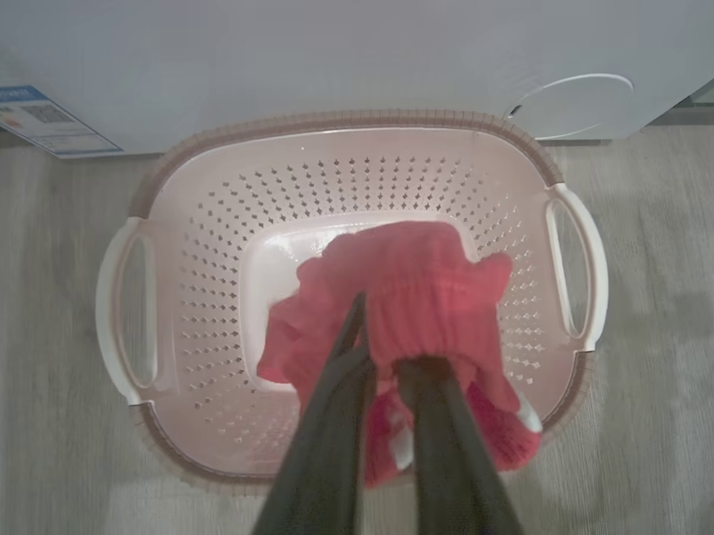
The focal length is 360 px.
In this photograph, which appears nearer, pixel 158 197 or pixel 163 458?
pixel 163 458

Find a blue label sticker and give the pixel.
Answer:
(34, 118)

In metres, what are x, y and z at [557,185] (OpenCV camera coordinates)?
(0.142, -0.059, 0.247)

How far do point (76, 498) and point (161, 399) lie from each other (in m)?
0.252

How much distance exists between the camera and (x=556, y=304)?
0.252 metres

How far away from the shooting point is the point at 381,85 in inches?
11.63

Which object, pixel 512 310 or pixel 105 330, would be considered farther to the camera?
pixel 512 310

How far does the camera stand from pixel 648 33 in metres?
0.232

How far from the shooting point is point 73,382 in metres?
0.404

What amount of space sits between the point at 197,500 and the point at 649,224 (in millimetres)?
594

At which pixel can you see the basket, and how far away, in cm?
(340,118), 27.1 cm

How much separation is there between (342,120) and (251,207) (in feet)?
0.456

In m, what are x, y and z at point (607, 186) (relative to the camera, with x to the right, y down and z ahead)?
(0.305, -0.100, 0.415)

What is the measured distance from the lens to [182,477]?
0.749 ft

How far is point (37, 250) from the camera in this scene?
1.418 ft

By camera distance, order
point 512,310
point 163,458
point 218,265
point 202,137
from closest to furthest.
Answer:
point 163,458
point 202,137
point 512,310
point 218,265

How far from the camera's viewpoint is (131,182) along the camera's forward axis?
44.0 cm

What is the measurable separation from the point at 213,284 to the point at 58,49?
0.652 ft

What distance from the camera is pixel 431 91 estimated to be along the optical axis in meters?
0.304
